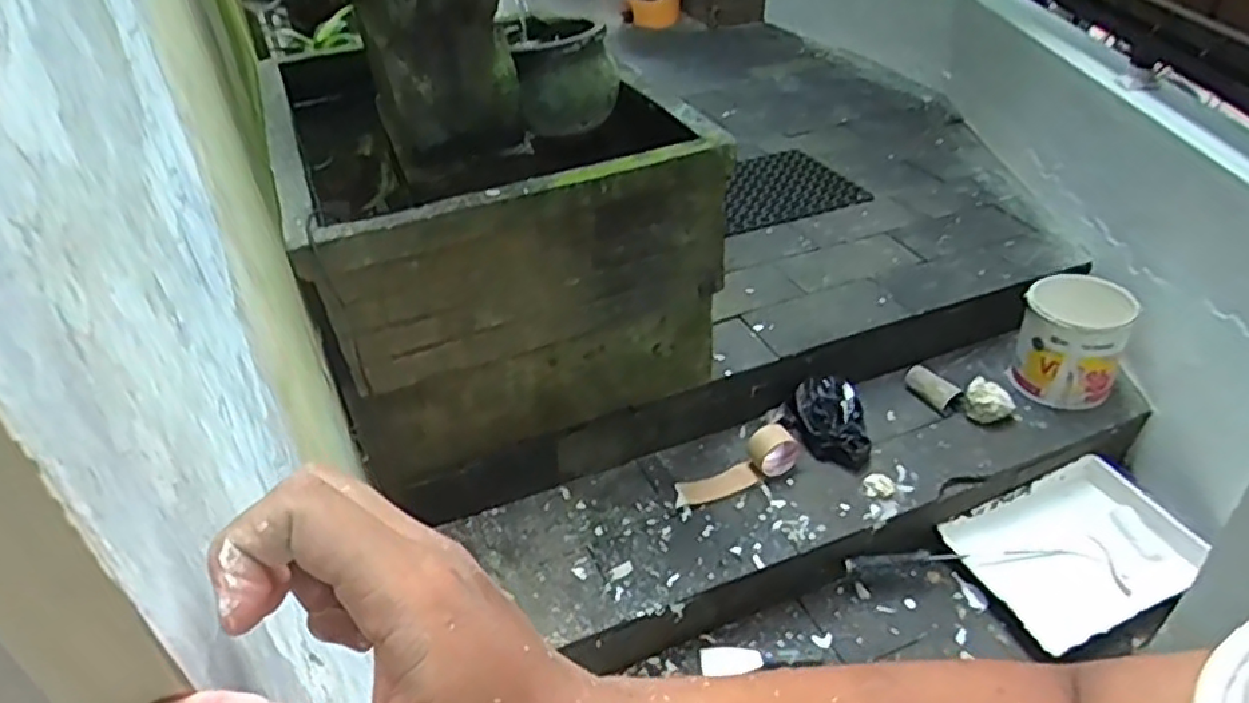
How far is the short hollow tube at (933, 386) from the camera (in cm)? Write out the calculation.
Edge pixels: (907, 370), (958, 400)
Physical size ≈ 11.7 cm
Size in pixels = √((958 - 907)² + (400 - 370)²) = 59 px
Focal length ≈ 800 px
Distance from the camera = focal length · physical size / size in pixels = 800 · 11.7 / 59 = 158.6 cm
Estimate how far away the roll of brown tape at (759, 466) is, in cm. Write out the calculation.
Edge pixels: (675, 504), (799, 443)
Physical size ≈ 24.6 cm
Size in pixels = √((799 - 675)² + (504 - 443)²) = 138 px
Distance from the camera = focal length · physical size / size in pixels = 800 · 24.6 / 138 = 142.6 cm
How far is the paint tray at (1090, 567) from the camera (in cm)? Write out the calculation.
Edge pixels: (938, 527), (1209, 548)
Physical size ≈ 48.3 cm
Size in pixels = √((1209 - 938)² + (548 - 527)²) = 272 px
Distance from the camera = focal length · physical size / size in pixels = 800 · 48.3 / 272 = 142.1 cm
